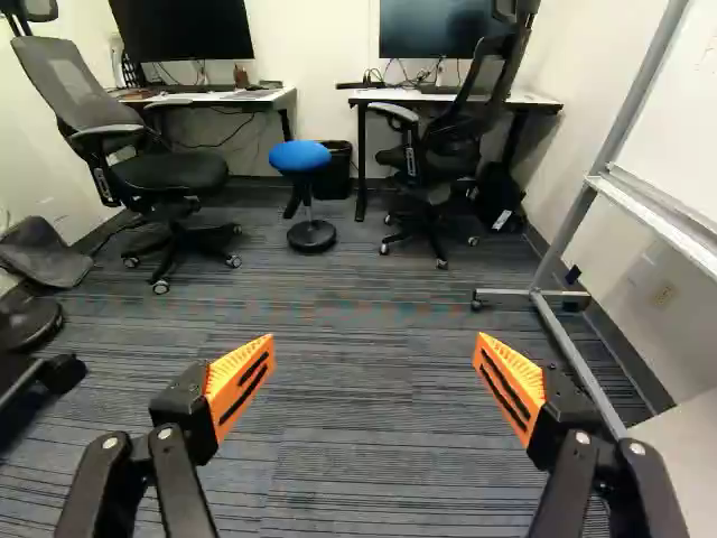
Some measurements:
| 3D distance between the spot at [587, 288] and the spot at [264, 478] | 160.5 centimeters |
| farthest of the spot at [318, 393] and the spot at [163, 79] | the spot at [163, 79] |
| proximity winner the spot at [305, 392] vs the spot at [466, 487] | the spot at [466, 487] |
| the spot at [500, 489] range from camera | 79.6 centimeters |
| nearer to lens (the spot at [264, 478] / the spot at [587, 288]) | the spot at [264, 478] |
